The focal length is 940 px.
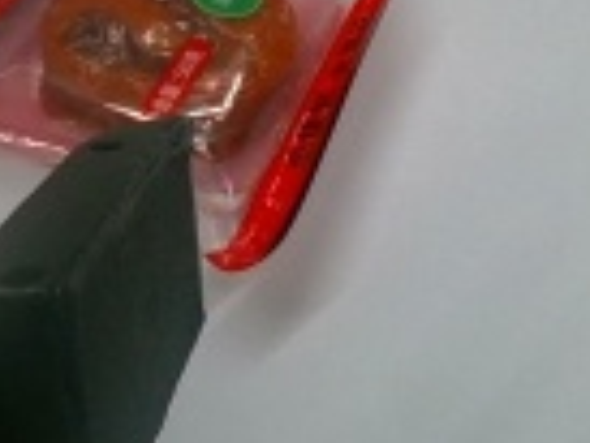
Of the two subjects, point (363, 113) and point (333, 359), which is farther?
point (363, 113)

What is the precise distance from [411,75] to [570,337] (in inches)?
3.34

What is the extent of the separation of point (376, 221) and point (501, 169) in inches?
1.43

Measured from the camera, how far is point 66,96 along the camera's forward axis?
0.214 m

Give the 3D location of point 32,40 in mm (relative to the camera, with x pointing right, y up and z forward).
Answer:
(-59, 41, 222)

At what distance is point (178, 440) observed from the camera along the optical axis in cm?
18.4

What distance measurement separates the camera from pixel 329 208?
0.718ft

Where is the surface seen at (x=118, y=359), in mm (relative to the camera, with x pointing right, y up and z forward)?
(-15, -12, 86)

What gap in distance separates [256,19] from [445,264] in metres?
0.074

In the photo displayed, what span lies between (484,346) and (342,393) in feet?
0.108

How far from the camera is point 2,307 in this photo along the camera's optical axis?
7.6 centimetres

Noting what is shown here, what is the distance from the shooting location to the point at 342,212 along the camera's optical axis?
0.717 ft

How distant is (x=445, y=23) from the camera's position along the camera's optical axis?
0.848 ft

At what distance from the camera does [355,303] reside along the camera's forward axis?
20.4cm

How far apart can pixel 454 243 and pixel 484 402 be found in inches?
1.60

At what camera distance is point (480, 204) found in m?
0.222

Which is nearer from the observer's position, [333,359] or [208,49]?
[333,359]

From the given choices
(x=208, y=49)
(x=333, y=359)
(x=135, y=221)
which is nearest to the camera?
(x=135, y=221)

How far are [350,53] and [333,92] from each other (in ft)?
0.044

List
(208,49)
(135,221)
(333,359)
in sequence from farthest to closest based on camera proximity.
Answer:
(208,49) > (333,359) > (135,221)

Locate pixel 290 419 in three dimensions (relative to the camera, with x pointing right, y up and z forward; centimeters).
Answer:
(0.0, -3.9, 18.7)

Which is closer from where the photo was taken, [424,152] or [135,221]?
[135,221]

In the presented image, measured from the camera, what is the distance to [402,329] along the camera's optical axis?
0.201 m
